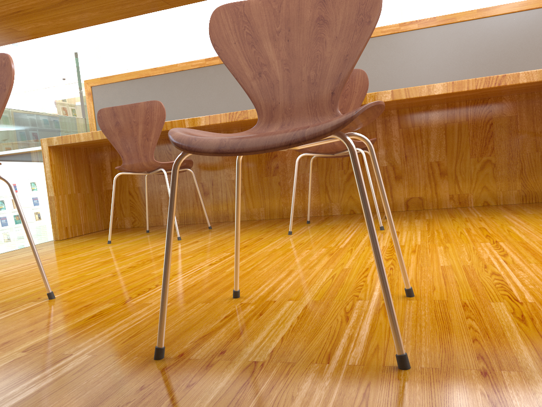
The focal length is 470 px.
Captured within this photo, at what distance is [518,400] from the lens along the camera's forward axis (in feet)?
1.85

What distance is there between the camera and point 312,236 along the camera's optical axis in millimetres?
2016

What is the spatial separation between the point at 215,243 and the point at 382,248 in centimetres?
79

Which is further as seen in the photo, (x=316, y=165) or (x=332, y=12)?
(x=316, y=165)

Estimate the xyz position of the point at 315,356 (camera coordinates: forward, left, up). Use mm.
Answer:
(751, -71, -244)

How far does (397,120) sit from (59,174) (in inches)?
78.6

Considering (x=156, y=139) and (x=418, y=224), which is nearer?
(x=418, y=224)

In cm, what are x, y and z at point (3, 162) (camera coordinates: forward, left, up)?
(249, 142, 21)

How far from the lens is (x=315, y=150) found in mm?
2106

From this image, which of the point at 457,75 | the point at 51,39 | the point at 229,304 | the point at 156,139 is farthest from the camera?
the point at 51,39

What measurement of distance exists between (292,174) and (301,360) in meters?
2.08

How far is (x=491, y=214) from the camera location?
2.13 meters

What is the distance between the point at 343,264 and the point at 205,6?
10.4 meters

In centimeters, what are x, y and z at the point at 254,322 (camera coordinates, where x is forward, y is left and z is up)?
(95, 3, -24)

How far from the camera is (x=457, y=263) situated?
1.28 meters

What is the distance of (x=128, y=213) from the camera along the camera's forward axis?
315 cm

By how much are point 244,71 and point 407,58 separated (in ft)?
5.84

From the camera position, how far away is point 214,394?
2.15 feet

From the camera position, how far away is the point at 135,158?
2362mm

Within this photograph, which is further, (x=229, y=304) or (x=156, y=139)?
(x=156, y=139)

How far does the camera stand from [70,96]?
20.6 ft

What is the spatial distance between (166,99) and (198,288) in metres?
2.02

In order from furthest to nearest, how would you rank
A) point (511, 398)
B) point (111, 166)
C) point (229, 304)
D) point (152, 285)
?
point (111, 166) > point (152, 285) > point (229, 304) > point (511, 398)
